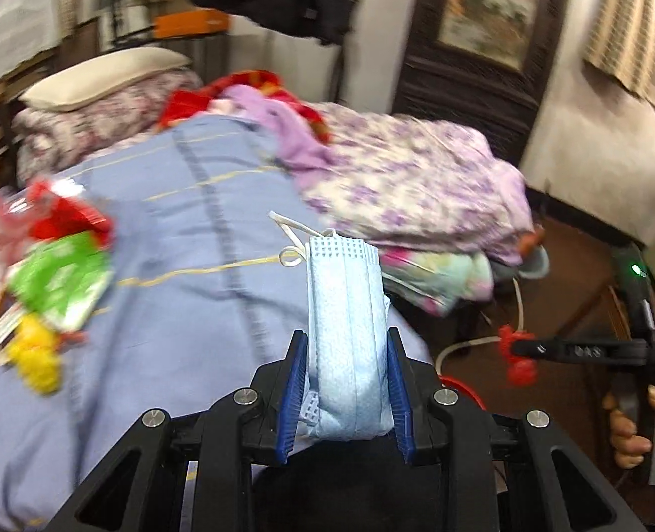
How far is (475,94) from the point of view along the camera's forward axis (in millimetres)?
951

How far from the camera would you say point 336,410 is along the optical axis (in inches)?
4.31

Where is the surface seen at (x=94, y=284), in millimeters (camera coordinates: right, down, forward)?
(-184, 15, 190)

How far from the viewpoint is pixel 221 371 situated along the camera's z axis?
0.182 metres

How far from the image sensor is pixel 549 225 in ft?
4.301

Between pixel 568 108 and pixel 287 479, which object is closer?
pixel 287 479

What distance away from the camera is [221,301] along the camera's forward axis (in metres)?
0.219

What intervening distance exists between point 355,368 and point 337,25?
1134 mm

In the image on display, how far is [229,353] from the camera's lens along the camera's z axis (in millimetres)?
192

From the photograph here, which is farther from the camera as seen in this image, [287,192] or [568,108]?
[568,108]

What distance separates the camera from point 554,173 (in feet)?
4.021

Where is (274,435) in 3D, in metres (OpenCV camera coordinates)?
(-0.014, 0.042, 0.067)

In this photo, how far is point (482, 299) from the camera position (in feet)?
1.837

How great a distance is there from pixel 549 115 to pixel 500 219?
1103 mm

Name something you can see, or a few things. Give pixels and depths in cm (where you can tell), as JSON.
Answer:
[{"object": "red wrapper", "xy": [50, 219]}, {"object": "green packet", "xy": [61, 282]}, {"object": "folded blue face mask", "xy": [346, 322], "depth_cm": 11.7}, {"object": "purple floral quilt", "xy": [411, 192], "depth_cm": 55.7}, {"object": "blue blanket", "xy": [186, 252], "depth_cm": 24.8}, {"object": "yellow net", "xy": [39, 357]}]

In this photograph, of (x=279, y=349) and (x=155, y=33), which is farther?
(x=155, y=33)

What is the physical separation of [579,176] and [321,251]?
5.731ft

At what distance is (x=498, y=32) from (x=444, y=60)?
0.262 m
